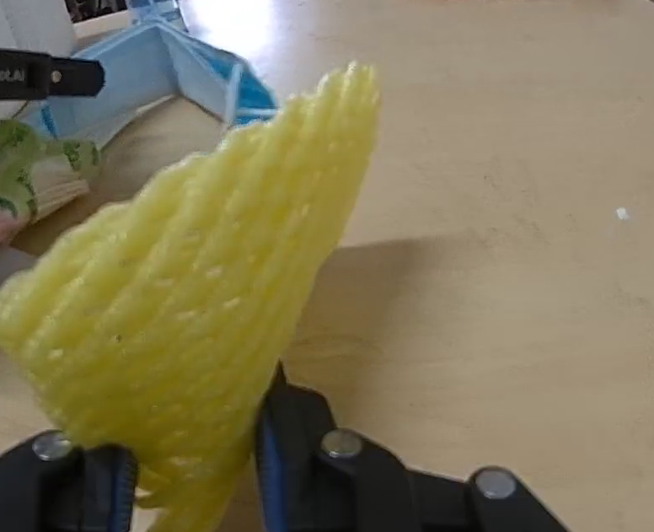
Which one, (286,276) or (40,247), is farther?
(40,247)

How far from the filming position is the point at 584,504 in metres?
0.106

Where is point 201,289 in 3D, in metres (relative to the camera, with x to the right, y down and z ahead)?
(-0.019, 0.004, 0.079)

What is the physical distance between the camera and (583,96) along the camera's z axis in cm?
23.6

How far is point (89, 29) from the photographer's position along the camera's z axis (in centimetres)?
44.9

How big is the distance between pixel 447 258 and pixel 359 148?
0.253ft

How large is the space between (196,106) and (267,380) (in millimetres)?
217

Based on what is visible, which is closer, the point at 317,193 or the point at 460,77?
the point at 317,193

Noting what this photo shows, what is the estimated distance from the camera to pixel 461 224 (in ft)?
0.591

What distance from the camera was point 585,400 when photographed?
0.126 m

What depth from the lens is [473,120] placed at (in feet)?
0.746

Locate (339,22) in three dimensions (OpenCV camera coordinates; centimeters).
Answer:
(1.6, -17.2, 34.3)

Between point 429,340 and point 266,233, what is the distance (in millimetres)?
79

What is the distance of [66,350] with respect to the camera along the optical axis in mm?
69

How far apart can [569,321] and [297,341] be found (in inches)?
3.30

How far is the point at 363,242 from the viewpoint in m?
0.179

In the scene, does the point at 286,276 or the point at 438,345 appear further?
the point at 438,345
